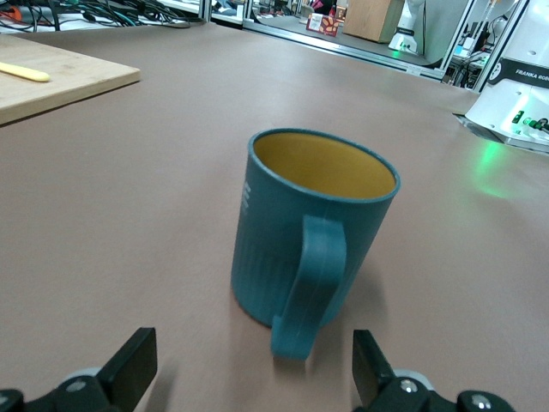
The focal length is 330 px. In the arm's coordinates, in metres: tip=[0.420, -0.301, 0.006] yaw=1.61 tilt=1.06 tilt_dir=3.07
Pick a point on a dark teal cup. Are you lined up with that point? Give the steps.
Dark teal cup: pixel (304, 246)
Spot straight below the gripper: (251, 354)
Offset right in the picture ≈ 0.010 m
Offset up in the picture ≈ 0.000 m
Picture right, in the arm's axes = (cos(yaw), sin(yaw)) = (cos(1.61), sin(1.61)) = (-0.039, 0.999)
Picture up, in the arm's axes = (-sin(yaw), cos(yaw)) = (-0.999, -0.039)
Move = offset right × picture right + offset up × picture up = 0.010 × (-0.039, 0.999) + 0.000 × (-0.999, -0.039) = (0.000, 0.010) m
Goal = tip + move = (0.420, -0.301) + (0.000, 0.010) = (0.420, -0.291) m
Length of the move = √(0.000² + 0.010²) = 0.010 m
Lined up (within 0.02 m)? 0.010 < 0.02, so yes
